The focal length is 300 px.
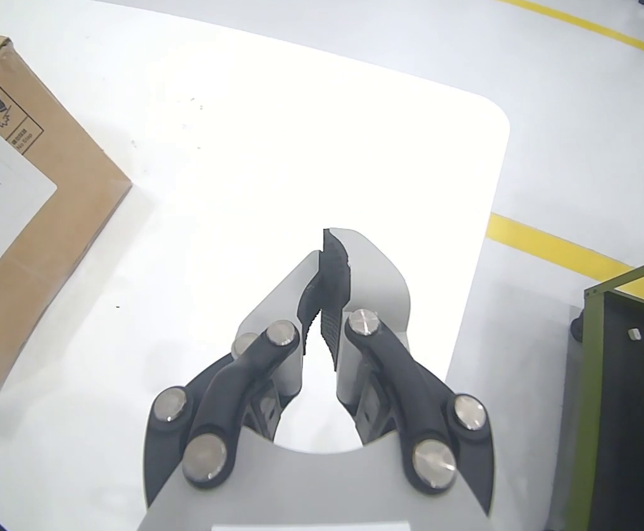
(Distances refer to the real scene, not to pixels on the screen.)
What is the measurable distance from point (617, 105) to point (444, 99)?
1509 mm

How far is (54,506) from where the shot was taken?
0.225 meters

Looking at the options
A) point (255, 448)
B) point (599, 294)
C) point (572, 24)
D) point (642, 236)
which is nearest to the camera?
point (255, 448)

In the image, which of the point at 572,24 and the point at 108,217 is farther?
the point at 572,24

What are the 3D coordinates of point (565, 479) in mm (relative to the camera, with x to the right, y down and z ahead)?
(610, 542, 719)

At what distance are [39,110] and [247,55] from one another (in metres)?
0.280

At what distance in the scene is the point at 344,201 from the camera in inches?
12.61

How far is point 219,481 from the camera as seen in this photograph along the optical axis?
5.6 cm

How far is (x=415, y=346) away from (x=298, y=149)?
245 millimetres

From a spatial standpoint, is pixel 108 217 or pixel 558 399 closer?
pixel 108 217

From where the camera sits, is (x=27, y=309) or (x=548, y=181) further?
(x=548, y=181)

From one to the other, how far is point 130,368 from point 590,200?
1406mm

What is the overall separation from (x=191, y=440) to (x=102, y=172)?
0.320m

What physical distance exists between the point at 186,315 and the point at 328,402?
14.9cm

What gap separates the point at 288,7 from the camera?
4.745ft

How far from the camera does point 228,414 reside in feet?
0.218

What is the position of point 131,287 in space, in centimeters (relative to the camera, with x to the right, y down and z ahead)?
(-18.5, 2.2, 29.2)

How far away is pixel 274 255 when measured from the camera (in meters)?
0.301

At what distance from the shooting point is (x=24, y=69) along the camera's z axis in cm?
19.7

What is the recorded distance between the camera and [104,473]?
235 mm

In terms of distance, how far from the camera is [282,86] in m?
0.383

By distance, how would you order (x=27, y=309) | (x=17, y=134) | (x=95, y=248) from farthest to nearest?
1. (x=95, y=248)
2. (x=27, y=309)
3. (x=17, y=134)

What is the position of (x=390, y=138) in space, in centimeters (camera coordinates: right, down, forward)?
(7.7, -14.8, 34.9)
